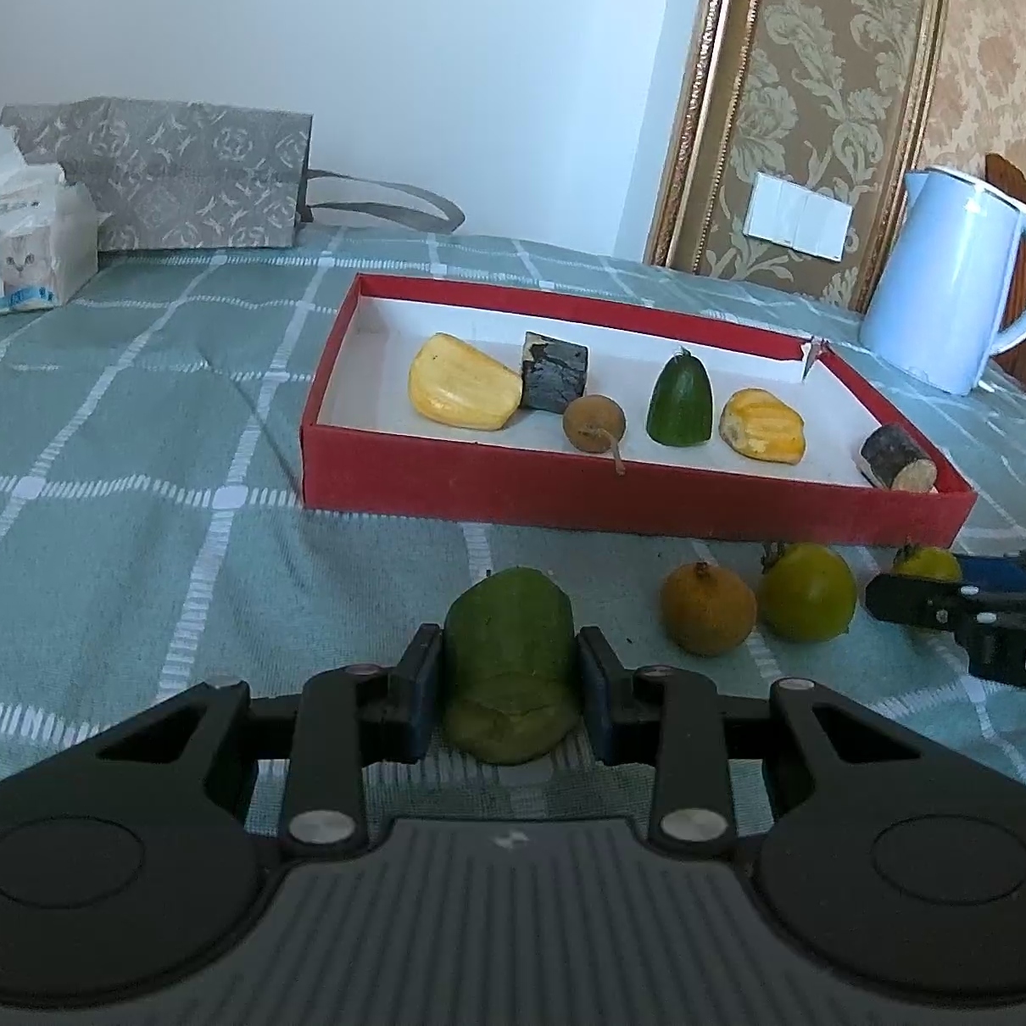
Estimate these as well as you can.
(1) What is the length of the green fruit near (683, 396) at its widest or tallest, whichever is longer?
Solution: 4.6 cm
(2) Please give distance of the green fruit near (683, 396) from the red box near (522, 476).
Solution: 11.9 cm
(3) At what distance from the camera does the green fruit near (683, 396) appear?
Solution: 29.7 cm
